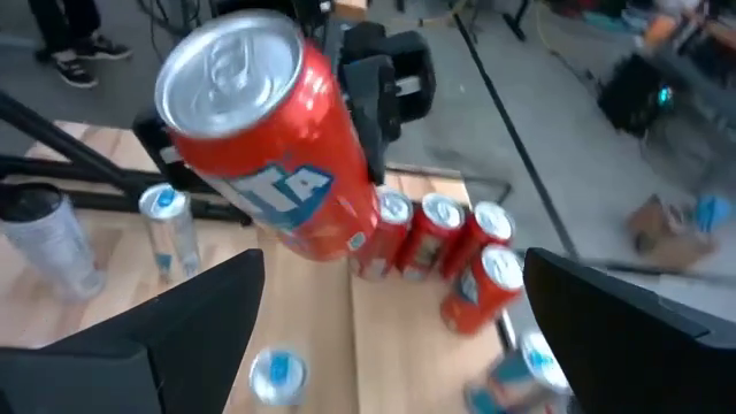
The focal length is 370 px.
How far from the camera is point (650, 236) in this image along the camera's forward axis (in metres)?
1.909

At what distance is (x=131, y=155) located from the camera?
636 millimetres

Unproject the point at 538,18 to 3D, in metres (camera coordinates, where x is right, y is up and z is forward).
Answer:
(1.888, 2.010, 4.018)

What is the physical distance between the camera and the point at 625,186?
2.325 m

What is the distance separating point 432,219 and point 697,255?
2105mm

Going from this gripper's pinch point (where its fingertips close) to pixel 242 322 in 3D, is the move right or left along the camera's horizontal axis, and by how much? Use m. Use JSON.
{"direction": "left", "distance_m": 0.041}

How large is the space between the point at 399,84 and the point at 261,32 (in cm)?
12.8

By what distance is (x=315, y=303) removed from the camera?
523 millimetres

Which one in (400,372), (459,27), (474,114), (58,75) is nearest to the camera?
(400,372)

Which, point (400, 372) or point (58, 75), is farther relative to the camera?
point (58, 75)

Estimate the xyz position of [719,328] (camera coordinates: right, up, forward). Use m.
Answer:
(0.059, -0.021, 0.062)

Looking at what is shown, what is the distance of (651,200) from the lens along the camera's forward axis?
1.972 meters

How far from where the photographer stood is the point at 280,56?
13.0 centimetres

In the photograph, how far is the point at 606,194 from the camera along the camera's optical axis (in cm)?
221.7

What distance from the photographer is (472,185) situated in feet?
6.707

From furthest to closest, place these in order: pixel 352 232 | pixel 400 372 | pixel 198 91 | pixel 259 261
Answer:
pixel 400 372 → pixel 352 232 → pixel 198 91 → pixel 259 261

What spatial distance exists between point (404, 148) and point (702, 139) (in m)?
2.136

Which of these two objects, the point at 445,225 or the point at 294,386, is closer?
the point at 294,386

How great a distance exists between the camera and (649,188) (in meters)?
2.375

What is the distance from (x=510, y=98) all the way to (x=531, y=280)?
9.921 ft

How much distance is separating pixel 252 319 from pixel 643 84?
130.72 inches

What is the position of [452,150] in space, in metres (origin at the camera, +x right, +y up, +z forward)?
(0.523, 0.323, 2.235)

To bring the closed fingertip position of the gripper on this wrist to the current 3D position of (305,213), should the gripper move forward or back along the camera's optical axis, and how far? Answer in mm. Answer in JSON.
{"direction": "forward", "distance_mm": 48}

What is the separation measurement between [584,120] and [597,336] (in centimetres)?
327.3

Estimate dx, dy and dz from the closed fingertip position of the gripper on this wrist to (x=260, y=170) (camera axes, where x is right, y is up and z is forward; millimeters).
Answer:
(-47, 30, 22)

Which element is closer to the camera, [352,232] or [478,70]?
[352,232]

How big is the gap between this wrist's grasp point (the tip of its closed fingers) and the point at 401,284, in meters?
0.422
